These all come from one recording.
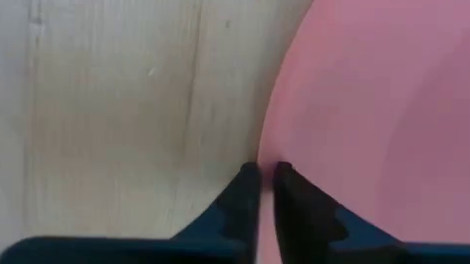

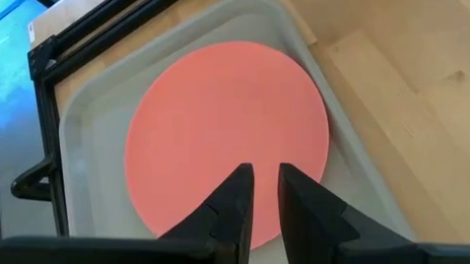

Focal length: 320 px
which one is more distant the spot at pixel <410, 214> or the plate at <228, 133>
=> the plate at <228, 133>
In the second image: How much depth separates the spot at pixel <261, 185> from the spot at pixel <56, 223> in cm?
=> ~7.8 cm
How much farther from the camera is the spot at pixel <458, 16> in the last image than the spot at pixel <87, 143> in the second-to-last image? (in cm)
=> 24.1 cm
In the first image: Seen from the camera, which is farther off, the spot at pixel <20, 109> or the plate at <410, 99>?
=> the plate at <410, 99>
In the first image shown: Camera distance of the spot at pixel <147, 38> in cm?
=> ~8.3 cm
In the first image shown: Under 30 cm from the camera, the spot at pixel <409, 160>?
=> yes
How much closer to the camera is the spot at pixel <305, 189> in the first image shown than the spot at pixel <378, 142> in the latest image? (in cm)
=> 24.0 cm
